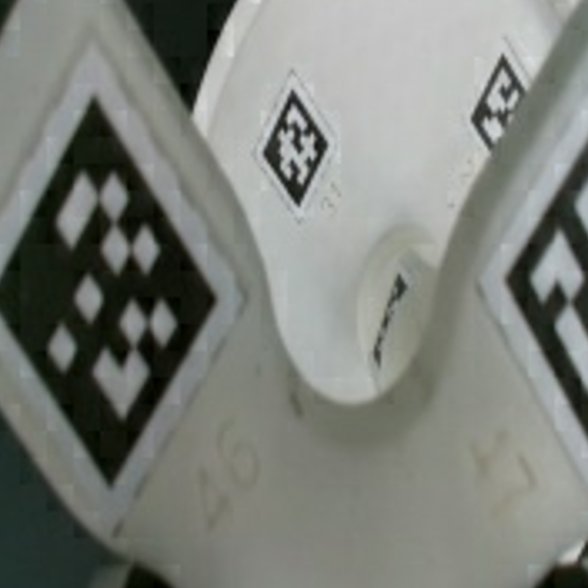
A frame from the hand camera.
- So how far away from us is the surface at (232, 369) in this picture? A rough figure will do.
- Looks like 0.07 m.
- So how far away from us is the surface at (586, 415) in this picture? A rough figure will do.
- Looks like 0.07 m.
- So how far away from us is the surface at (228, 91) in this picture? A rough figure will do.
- Looks like 0.21 m.
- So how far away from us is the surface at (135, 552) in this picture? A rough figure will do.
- Looks like 0.07 m.
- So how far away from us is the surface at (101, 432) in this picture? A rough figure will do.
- Looks like 0.07 m.
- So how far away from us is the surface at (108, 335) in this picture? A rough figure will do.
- Looks like 0.07 m.
